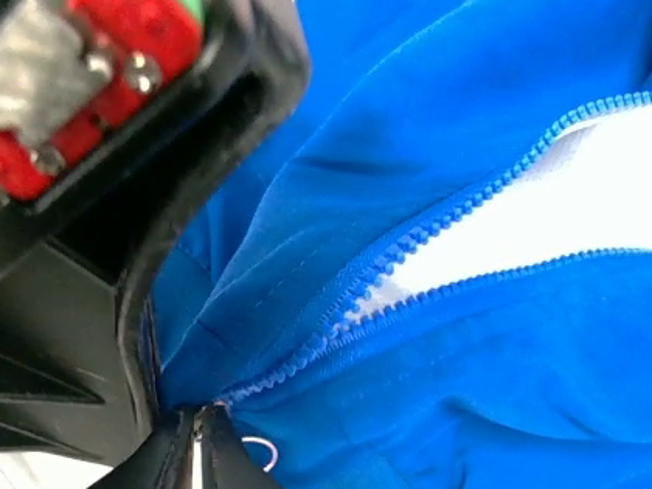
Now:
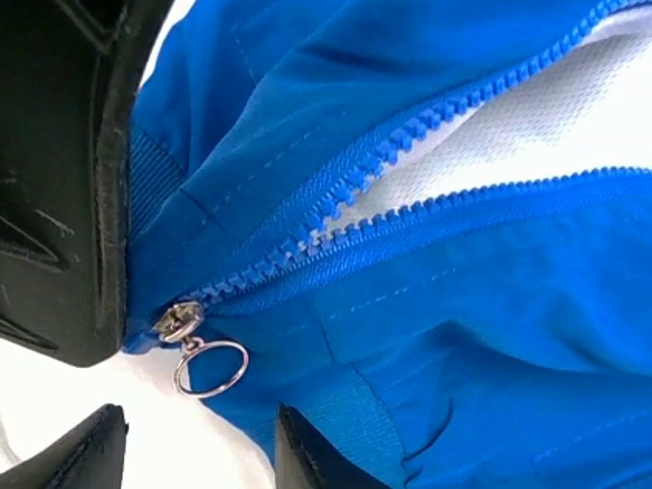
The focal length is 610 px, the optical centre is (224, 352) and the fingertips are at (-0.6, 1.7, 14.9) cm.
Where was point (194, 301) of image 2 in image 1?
[221, 402]
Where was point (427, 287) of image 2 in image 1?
[426, 371]
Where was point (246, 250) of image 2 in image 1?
[258, 364]
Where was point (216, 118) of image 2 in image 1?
[232, 221]
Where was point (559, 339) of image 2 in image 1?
[554, 409]
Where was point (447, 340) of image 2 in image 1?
[453, 413]
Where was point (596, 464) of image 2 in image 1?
out of view
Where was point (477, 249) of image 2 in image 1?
[467, 333]
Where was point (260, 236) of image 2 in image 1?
[269, 353]
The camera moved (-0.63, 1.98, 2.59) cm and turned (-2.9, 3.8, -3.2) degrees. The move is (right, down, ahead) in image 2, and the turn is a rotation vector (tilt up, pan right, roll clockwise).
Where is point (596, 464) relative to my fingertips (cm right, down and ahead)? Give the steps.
In image 1: out of view, so can't triangulate
Depth ≈ 20.4 cm
Right of the camera ≈ 12.6 cm
Down from the camera ≈ 3.8 cm
Offset = (right, down, depth) - fingertips = (12.6, 3.8, 20.4) - (-0.6, 1.7, 14.9) = (13.2, 2.1, 5.5) cm
If I closed now, would that point be between the fingertips? no
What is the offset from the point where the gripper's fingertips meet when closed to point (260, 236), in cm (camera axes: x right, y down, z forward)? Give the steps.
In image 1: (269, 353)
Lens distortion: small
Without the rotation = (269, 353) rotated by (2.9, -3.8, 3.2) degrees = (229, 324)
Parallax in y = 324 - 236 = 88 px
Pixels from centre = 324 - 352 = -28 px
Depth = (focal length × move down - pixels from centre × move ahead) / parallax = (610 × 1.98 - (-28) × 2.59) / 88 = (1207.8 - (-72.52)) / 88 = 1280.32 / 88 = 14.5 cm
Right of the camera = (x - centre x) × depth / focal length = (260 - 224) × 14.5 / 610 = 0.9 cm
Down from the camera = (y - centre y) × depth / focal length = (236 - 352) × 14.5 / 610 = -2.8 cm
Offset = (right, down, depth) - fingertips = (0.9, -2.8, 14.5) - (-0.6, 1.7, 14.9) = (1.5, -4.5, -0.4) cm
If I closed now, would that point be between the fingertips? no
